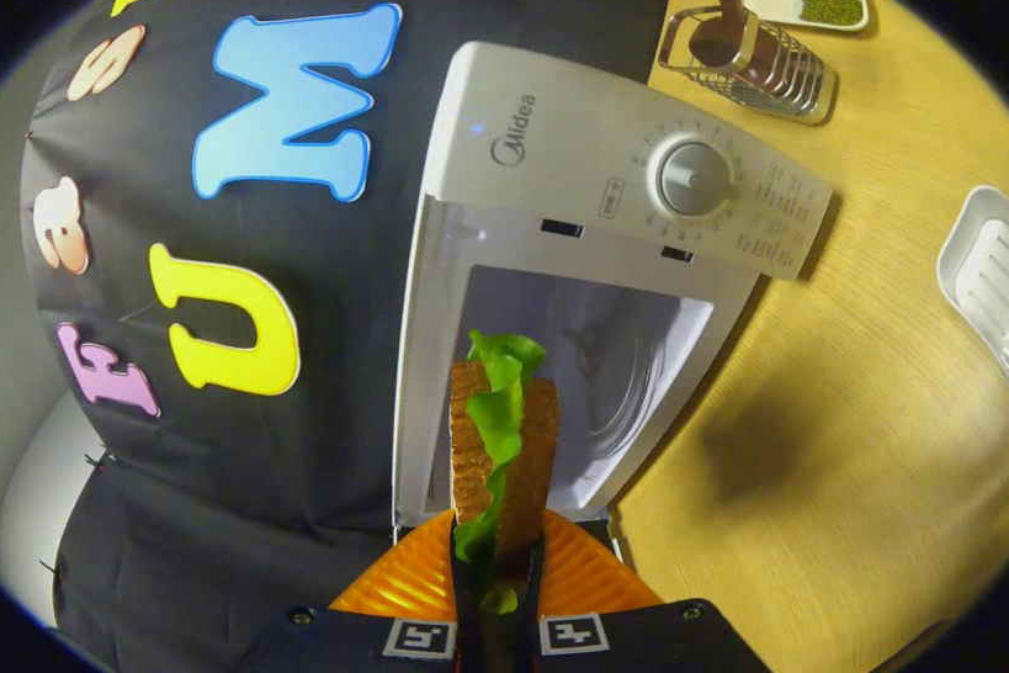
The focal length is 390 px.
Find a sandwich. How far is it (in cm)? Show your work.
Position in the image: (500, 397)
Opposite edges: (451, 471), (551, 471)
Apparent size = 551 - 451 = 100 px
Physical size ≈ 3.1 cm
Distance = focal length · physical size / apparent size = 390 · 3.1 / 100 = 12.1 cm
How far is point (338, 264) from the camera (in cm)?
53.6
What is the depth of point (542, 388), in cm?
12.3
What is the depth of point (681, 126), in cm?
13.2
